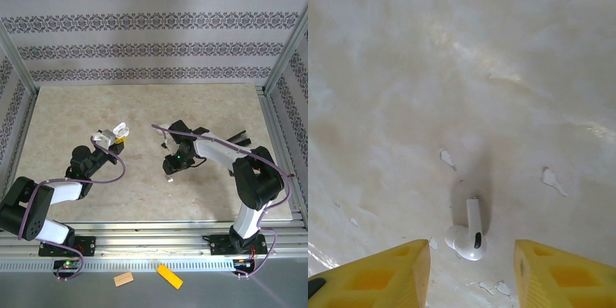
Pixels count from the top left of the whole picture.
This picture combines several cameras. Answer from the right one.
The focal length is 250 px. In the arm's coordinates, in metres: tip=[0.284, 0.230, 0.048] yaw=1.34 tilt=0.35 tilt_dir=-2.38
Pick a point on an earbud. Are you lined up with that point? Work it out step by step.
Earbud: pixel (472, 232)
Spot straight below the gripper: (494, 205)
Gap right in the image ≈ -0.008 m
Gap up in the image ≈ -0.007 m
Image right, in the arm's axes = (cos(yaw), sin(yaw)) = (cos(1.34), sin(1.34)) = (0.229, 0.973)
Image up, in the arm's axes = (-sin(yaw), cos(yaw)) = (-0.973, 0.229)
Move = gap right × image right + gap up × image up = -0.008 × (0.229, 0.973) + (-0.007) × (-0.973, 0.229) = (0.005, -0.009) m
New position = tip + move = (0.284, 0.230) + (0.005, -0.009) = (0.289, 0.221) m
Distance to move = √(0.005² + (-0.009)²) = 0.010 m
Lined up (within 0.02 m)? 0.010 < 0.02, so yes
